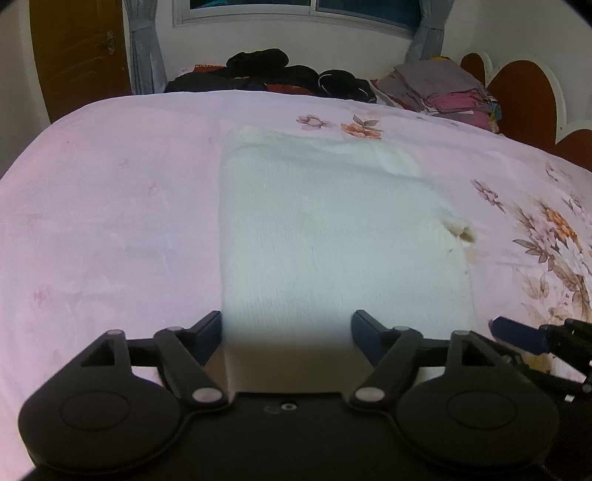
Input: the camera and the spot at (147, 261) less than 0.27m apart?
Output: yes
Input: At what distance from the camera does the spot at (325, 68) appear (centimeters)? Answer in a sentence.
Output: Relative to the camera, the spot at (325, 68) sits at a depth of 155.8cm.
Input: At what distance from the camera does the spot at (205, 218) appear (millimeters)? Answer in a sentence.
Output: Along the camera's viewing axis, the spot at (205, 218) is 216mm out.
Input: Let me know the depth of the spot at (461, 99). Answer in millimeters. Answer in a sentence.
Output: The distance between the lens and the spot at (461, 99) is 1098mm.
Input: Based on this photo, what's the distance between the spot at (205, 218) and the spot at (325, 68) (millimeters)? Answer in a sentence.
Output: In the real scene, the spot at (205, 218) and the spot at (325, 68) are separated by 1839mm, point to point.
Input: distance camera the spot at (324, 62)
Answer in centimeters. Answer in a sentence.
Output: Seen from the camera, the spot at (324, 62) lies at a depth of 152.4cm.
